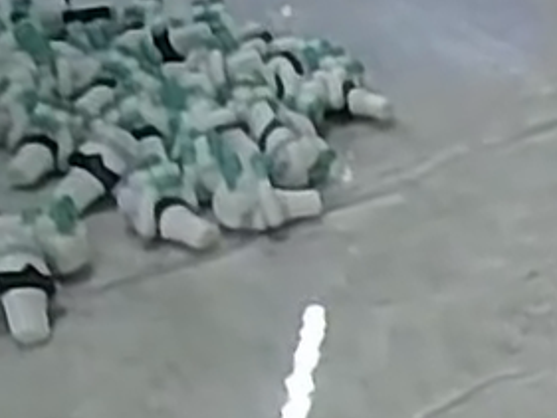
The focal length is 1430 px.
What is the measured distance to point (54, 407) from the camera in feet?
0.724

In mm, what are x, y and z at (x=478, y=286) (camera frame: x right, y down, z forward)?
(35, 13, 247)

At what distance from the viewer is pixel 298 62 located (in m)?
0.315

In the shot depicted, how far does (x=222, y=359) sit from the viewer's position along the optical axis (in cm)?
23.2

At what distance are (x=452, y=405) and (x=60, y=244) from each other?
7.6 cm

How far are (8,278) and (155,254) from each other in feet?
0.107

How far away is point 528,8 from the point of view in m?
0.367

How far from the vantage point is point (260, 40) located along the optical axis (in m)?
0.318

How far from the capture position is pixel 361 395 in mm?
221

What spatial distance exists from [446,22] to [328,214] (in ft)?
0.349

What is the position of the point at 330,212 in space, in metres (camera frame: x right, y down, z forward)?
(0.010, 0.001, 0.271)

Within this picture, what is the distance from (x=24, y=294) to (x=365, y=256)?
6.2 centimetres

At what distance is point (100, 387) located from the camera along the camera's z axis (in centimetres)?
22.4

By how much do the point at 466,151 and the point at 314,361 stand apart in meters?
0.082

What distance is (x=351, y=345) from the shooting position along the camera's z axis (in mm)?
233

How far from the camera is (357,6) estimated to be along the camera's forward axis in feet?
1.222

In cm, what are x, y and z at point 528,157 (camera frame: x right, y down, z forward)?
(5.1, -1.1, 29.3)
